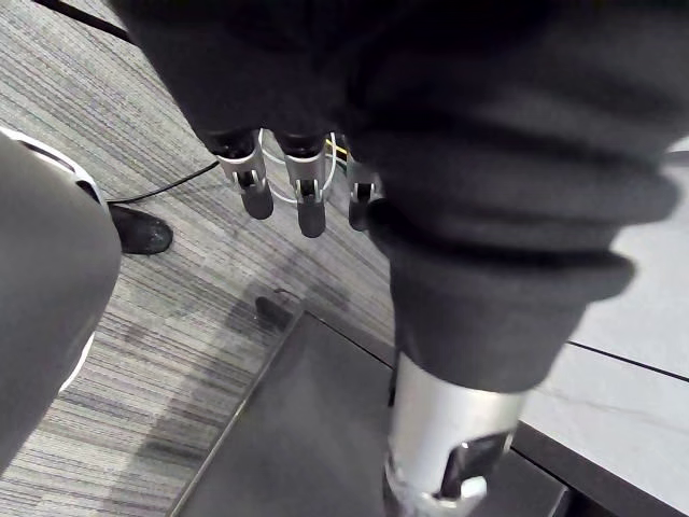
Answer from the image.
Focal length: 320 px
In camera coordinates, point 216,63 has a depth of 3 inches.
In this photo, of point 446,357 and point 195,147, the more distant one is point 195,147.
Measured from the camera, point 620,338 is 22 inches away.
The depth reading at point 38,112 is 18 inches.
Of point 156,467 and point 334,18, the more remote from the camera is point 156,467.
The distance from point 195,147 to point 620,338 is 31 inches.
